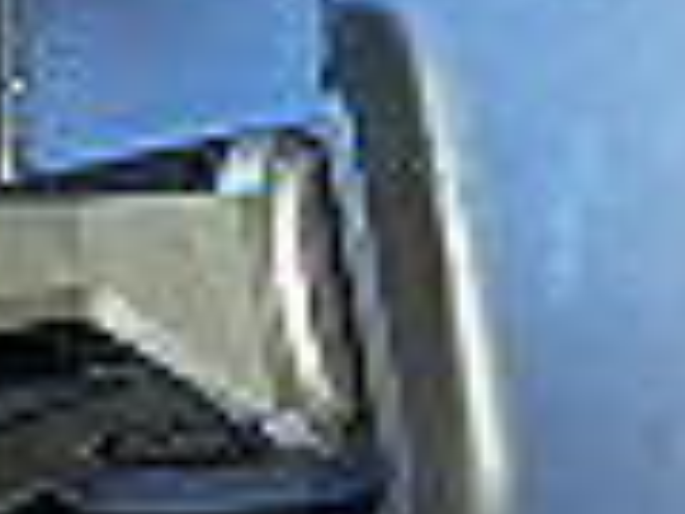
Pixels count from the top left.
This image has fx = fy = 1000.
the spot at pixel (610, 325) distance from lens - 40 centimetres
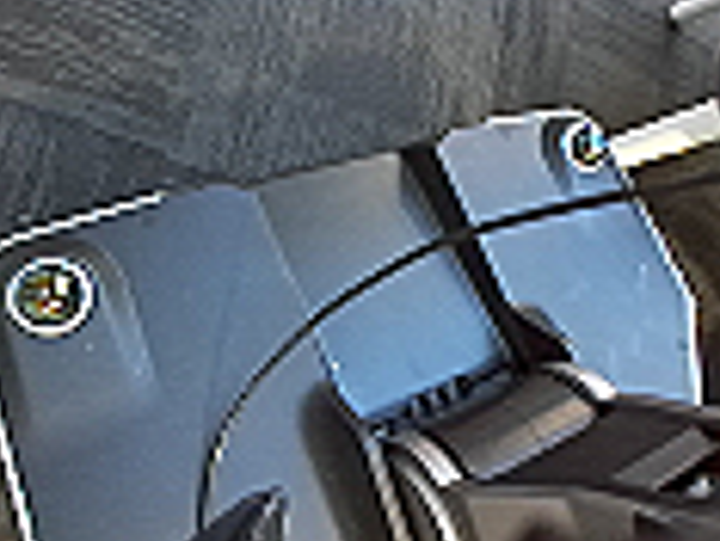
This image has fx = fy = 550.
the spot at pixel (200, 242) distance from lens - 46 centimetres
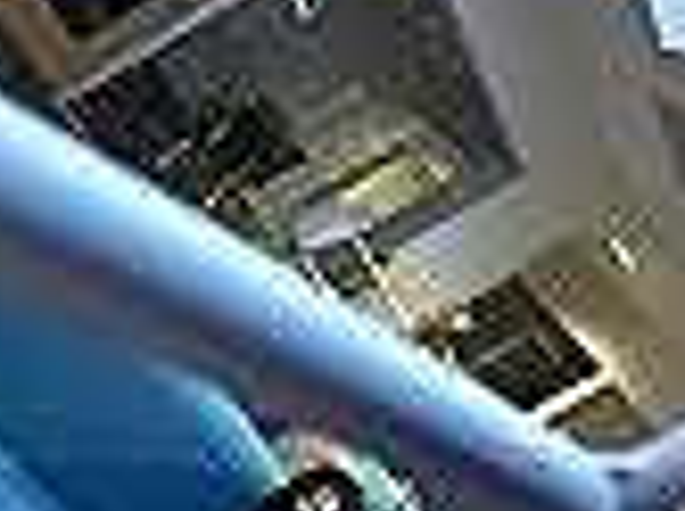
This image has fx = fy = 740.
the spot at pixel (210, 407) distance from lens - 127 centimetres
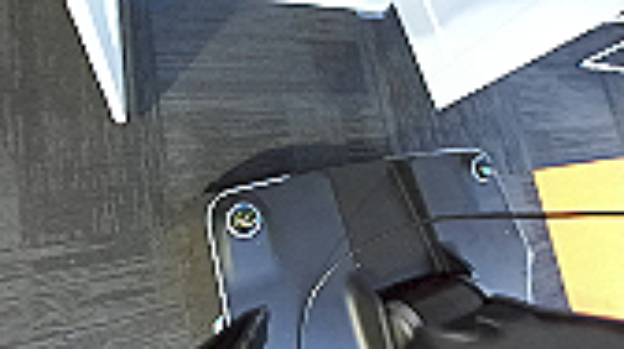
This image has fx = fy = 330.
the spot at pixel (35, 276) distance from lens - 62 centimetres
